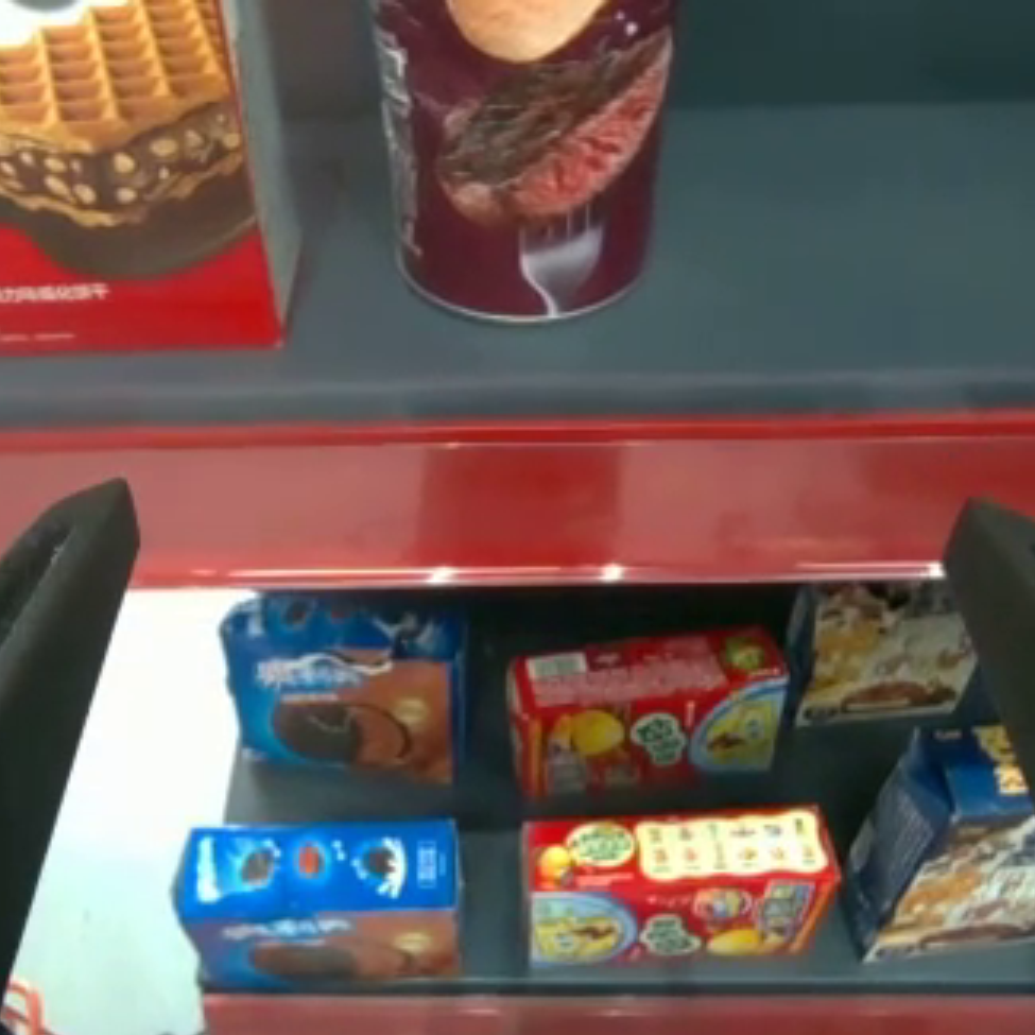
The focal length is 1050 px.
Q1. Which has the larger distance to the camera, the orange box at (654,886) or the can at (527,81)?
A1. The orange box

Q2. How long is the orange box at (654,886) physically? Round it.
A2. Approx. 14 centimeters

